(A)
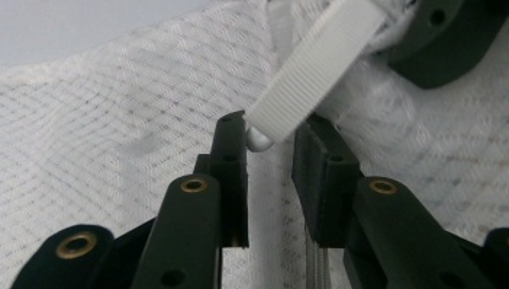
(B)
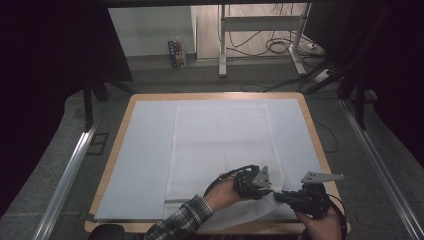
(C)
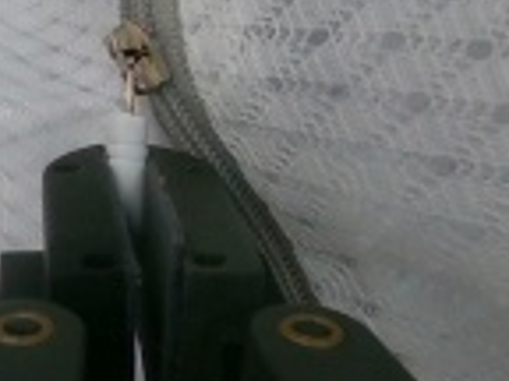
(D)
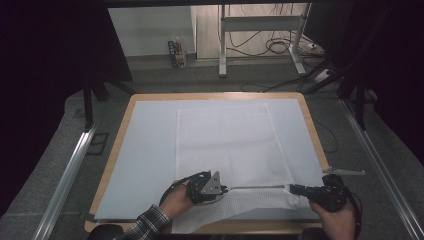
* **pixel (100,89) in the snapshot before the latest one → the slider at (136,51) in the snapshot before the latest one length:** 0.014 m
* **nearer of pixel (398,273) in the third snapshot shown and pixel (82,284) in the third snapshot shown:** Pixel (82,284) in the third snapshot shown
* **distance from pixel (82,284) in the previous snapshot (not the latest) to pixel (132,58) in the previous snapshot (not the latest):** 0.071 m
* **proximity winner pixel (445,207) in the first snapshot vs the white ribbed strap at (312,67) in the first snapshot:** The white ribbed strap at (312,67) in the first snapshot
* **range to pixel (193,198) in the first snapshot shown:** 0.074 m
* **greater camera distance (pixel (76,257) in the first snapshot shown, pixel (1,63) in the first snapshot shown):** Pixel (1,63) in the first snapshot shown
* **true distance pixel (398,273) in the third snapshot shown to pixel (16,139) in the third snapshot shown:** 0.077 m
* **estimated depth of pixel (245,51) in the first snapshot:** 0.170 m
